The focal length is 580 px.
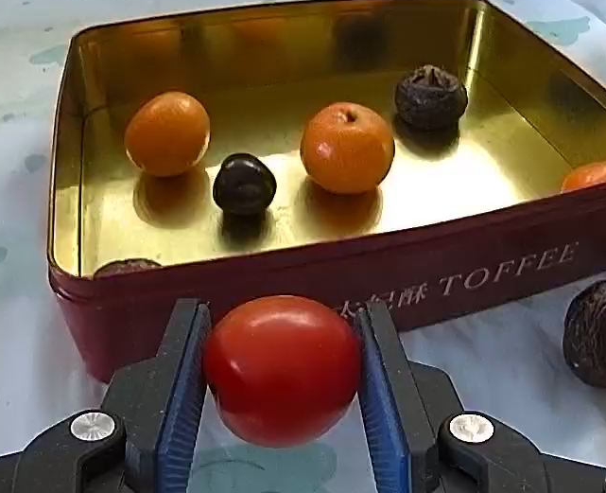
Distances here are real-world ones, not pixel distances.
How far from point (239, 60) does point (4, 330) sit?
0.19 m

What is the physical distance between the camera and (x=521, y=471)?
74 millimetres

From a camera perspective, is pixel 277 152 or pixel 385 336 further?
pixel 277 152

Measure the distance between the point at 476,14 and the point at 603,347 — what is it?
0.22 m

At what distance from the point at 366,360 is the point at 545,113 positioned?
0.23m

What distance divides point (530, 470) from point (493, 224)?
0.11 meters

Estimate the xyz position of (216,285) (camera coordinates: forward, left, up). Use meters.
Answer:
(0.159, 0.023, -0.011)

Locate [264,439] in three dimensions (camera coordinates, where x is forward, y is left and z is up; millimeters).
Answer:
(109, 7, -38)

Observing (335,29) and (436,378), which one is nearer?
(436,378)

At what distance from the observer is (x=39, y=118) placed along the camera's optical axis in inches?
11.46

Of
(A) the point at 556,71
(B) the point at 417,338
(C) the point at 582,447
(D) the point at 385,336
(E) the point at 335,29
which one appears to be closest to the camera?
(D) the point at 385,336

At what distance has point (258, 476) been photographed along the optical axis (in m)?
0.16

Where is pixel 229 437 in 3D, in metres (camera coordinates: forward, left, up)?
(0.171, 0.022, -0.059)

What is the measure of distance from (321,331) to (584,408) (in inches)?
4.82

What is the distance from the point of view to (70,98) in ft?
0.77

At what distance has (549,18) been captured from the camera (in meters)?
0.41

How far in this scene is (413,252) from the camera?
172 mm

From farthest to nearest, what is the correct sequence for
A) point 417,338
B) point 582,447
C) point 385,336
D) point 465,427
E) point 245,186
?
point 245,186 → point 417,338 → point 582,447 → point 385,336 → point 465,427

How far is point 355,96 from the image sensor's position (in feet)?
1.02

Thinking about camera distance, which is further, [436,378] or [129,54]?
[129,54]

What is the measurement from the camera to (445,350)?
0.644 ft

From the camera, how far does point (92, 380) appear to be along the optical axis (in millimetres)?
182

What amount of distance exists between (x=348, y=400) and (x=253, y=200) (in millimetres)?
132
